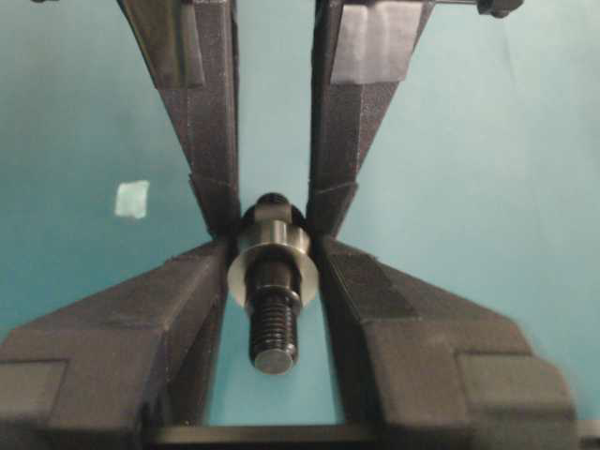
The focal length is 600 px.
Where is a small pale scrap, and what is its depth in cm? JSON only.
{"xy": [132, 199], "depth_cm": 24.4}
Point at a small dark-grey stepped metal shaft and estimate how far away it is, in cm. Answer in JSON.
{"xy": [274, 328], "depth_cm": 13.7}
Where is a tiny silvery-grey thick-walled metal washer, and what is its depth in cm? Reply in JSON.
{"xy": [274, 236], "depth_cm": 15.7}
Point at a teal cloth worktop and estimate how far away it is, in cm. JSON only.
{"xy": [487, 169], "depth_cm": 28.3}
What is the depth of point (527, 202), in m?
0.279
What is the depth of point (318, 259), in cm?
15.7
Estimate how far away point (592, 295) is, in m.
0.263
